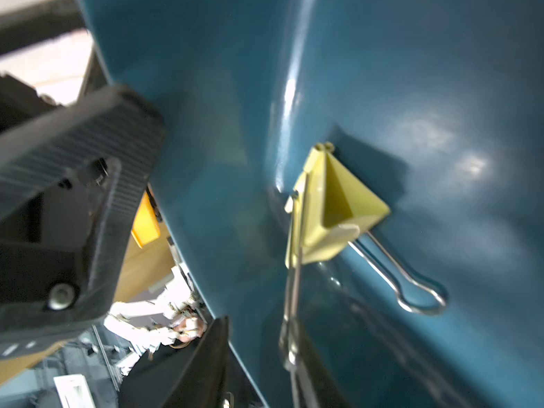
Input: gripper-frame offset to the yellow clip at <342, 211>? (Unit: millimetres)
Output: Shift 27 mm to the right, 49 mm up and 6 mm forward.
